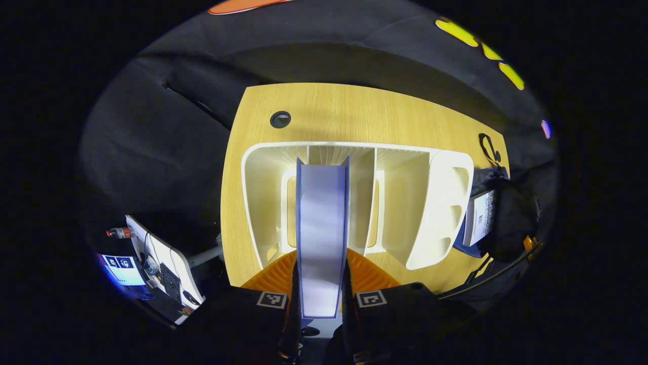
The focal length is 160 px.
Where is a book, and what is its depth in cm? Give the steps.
Pixel: (321, 233)
Edges: (296, 238), (347, 238)
Size in pixels = 347 - 296 = 51 px
True size ≈ 3.9 cm
Depth = focal length * true size / size in pixels = 160 * 3.9 / 51 = 12.2 cm
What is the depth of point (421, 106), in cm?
37.2
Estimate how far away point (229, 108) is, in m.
0.54
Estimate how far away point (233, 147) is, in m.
0.35
